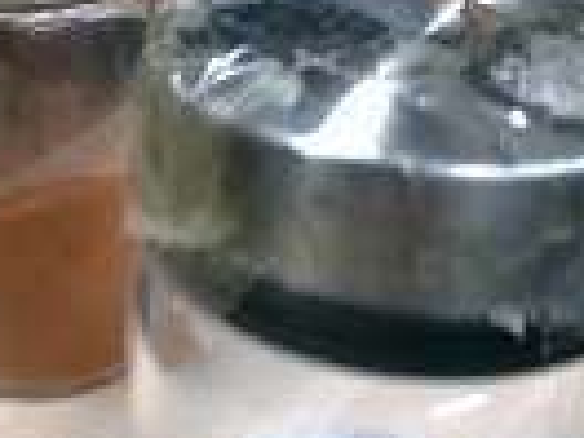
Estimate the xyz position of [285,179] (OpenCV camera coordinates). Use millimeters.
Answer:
(0, -3, 73)

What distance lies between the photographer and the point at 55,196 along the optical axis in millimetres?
187

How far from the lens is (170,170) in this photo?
0.081 meters

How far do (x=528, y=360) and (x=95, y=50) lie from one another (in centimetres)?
11.8

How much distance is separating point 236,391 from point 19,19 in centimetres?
10.5

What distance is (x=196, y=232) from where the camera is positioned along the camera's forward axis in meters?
0.080

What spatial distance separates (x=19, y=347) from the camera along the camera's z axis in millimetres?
203

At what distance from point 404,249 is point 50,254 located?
5.25 inches

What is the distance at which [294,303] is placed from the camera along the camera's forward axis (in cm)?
7.7

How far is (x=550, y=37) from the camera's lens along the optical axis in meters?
0.091

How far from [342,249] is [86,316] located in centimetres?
13.9

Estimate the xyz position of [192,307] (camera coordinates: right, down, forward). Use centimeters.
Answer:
(-0.9, 0.8, 8.5)

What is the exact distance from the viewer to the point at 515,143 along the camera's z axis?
0.073 metres

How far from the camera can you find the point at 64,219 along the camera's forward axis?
0.623 ft

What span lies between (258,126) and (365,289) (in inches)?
0.59

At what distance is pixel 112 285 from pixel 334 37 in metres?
0.125

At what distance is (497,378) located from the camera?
0.078 m

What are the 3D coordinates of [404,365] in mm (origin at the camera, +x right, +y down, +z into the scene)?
(9, 12, 77)
